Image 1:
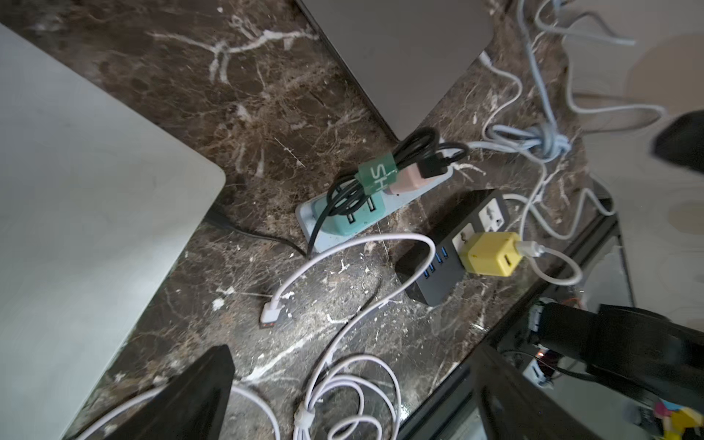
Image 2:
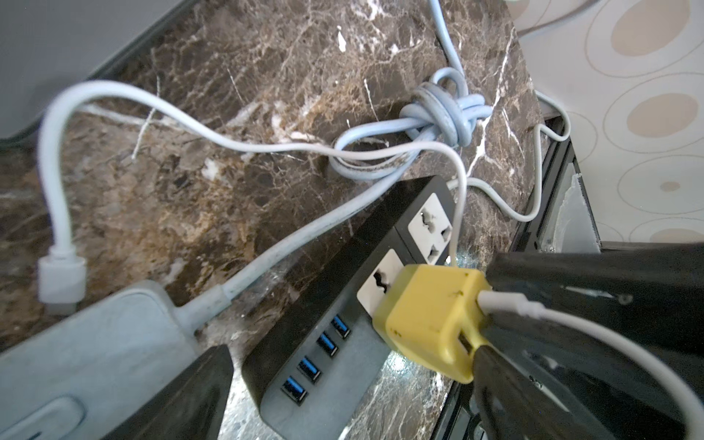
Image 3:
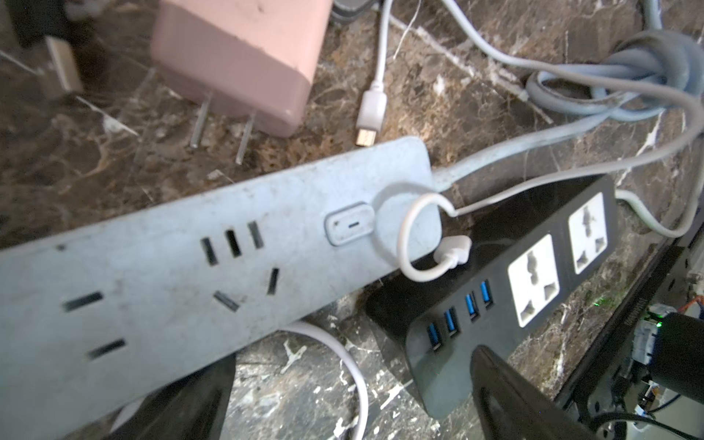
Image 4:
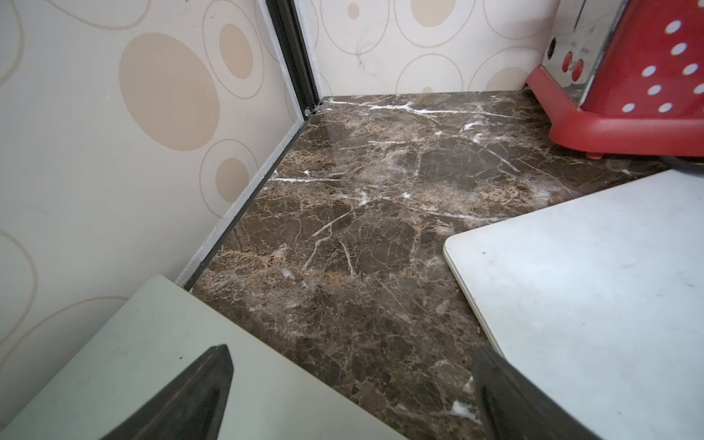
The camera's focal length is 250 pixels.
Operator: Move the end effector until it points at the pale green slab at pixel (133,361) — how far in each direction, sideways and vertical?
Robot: 15.5 cm to the left and 7.8 cm down
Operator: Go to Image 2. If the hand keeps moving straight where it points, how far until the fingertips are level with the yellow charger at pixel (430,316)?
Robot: 1.5 cm
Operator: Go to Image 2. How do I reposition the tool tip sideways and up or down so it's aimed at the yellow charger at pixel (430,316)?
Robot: 3.5 cm to the right and 0.5 cm up
